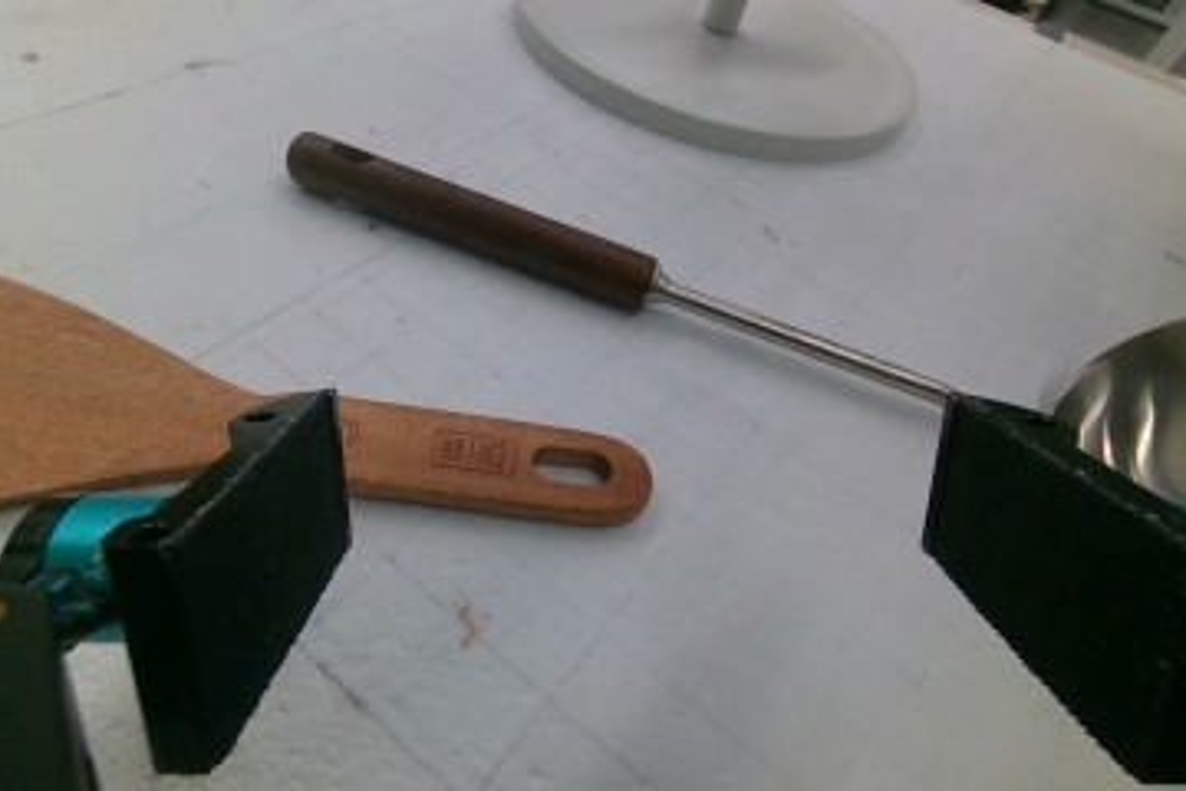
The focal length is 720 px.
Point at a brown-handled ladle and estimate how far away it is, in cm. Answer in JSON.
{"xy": [403, 196], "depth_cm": 22.7}
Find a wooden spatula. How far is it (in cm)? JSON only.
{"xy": [31, 403], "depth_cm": 16.4}
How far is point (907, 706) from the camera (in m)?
0.161
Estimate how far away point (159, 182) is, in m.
0.231
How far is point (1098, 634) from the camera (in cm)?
7.1
